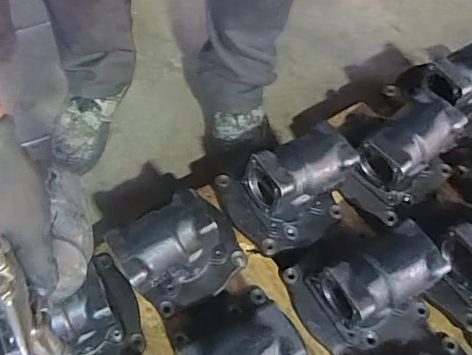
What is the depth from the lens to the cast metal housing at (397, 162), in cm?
66.8
